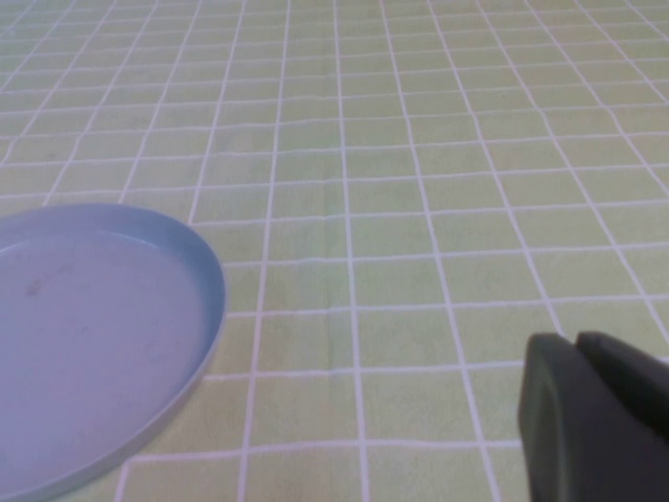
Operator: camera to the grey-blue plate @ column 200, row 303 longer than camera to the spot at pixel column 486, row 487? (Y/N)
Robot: Y.
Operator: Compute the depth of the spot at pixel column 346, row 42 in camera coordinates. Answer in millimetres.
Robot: About 565 millimetres.
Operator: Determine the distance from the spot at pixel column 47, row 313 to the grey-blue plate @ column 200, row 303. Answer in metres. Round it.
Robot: About 0.08 metres.
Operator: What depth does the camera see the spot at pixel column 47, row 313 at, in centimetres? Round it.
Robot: About 32 centimetres.
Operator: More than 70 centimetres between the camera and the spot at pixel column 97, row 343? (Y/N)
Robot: N.
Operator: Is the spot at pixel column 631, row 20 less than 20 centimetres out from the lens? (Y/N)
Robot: N.
